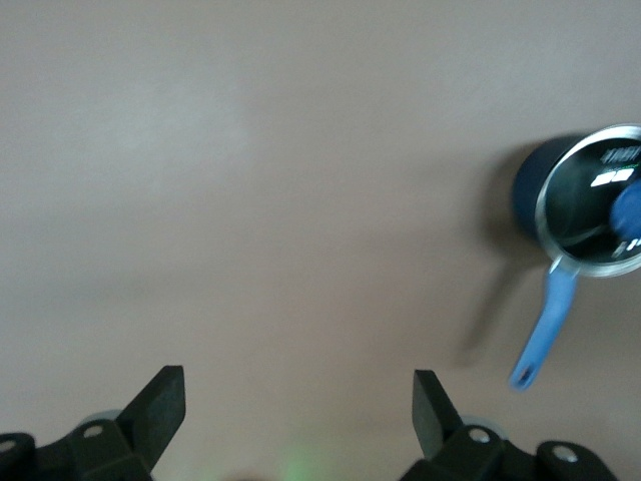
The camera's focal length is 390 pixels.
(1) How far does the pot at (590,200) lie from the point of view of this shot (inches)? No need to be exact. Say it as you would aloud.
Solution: nineteen inches
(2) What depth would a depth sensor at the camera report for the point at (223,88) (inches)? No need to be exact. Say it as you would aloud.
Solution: twenty inches
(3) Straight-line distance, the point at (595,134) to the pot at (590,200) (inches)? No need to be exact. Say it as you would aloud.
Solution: three inches
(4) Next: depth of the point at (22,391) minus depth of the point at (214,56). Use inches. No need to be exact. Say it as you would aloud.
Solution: five inches
